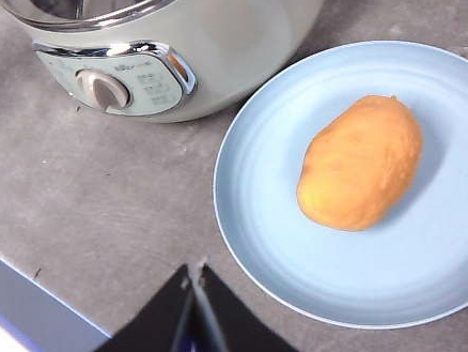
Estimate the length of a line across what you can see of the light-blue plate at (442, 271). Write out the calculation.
True size ~ 19.9 cm
Edge pixels: (370, 42), (370, 328)
Apparent size = 328 - 42 = 286 px
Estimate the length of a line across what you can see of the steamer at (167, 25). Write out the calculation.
True size ~ 20.8 cm
Edge pixels: (20, 25), (312, 25)
Apparent size = 312 - 20 = 292 px
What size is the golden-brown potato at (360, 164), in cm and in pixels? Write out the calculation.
True size ~ 8.9 cm
Edge pixels: (310, 219), (410, 110)
Apparent size = sqrt((410 - 310)**2 + (219 - 110)**2) = 148 px
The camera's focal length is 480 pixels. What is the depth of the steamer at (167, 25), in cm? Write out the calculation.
Distance from the camera = focal length * true size / apparent size = 480 * 20.8 / 292 = 34.2 cm
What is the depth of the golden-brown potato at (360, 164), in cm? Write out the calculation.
Distance from the camera = focal length * true size / apparent size = 480 * 8.9 / 148 = 28.9 cm
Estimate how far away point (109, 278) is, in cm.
37.8
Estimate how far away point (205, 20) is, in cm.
30.2
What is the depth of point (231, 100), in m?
0.366
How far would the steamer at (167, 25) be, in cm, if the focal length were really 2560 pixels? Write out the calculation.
Distance from the camera = focal length * true size / apparent size = 2560 * 20.8 / 292 = 182.4 cm
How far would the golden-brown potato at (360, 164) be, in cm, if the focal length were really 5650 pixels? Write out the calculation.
Distance from the camera = focal length * true size / apparent size = 5650 * 8.9 / 148 = 339.8 cm
